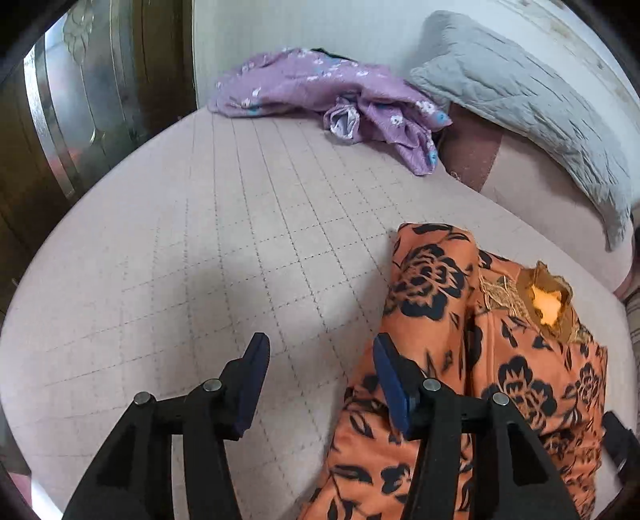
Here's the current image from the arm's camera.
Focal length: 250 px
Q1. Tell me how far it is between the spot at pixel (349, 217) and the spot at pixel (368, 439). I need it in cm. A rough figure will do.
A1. approximately 22 cm

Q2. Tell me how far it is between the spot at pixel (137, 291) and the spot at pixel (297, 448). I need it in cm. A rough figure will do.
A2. approximately 20 cm

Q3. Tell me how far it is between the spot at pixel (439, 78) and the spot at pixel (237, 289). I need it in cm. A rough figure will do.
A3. approximately 43 cm

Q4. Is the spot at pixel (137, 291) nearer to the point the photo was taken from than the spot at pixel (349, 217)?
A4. yes

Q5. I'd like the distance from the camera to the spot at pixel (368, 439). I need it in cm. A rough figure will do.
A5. approximately 14 cm

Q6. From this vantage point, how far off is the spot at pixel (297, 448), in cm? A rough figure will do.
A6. approximately 14 cm

